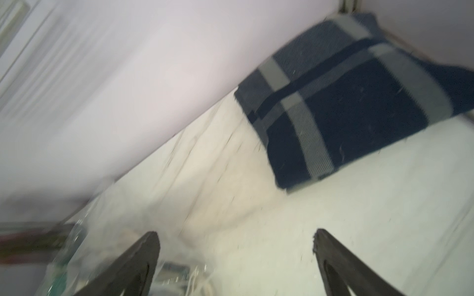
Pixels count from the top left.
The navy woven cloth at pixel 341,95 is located 0.258 m from the end effector's fingertips.
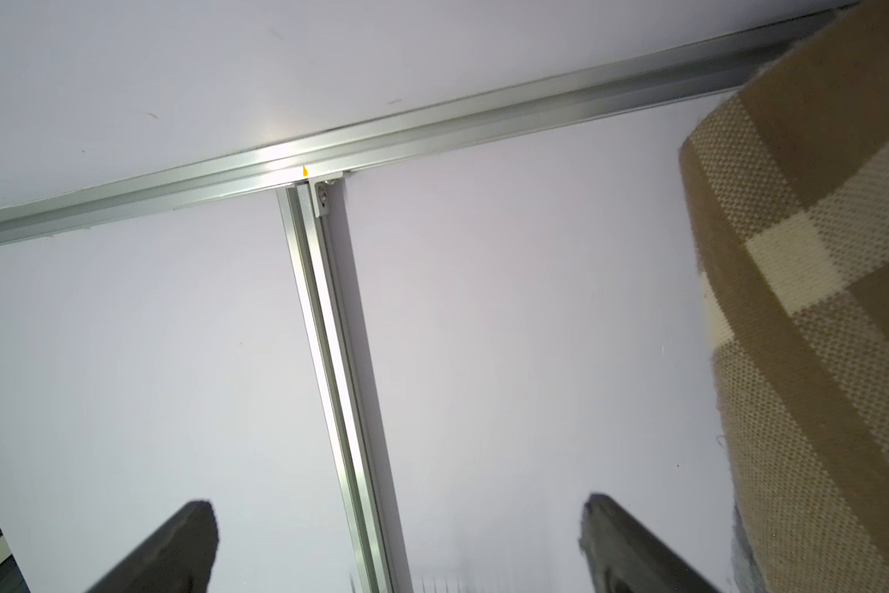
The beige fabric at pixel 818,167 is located 0.194 m from the end effector's fingertips.
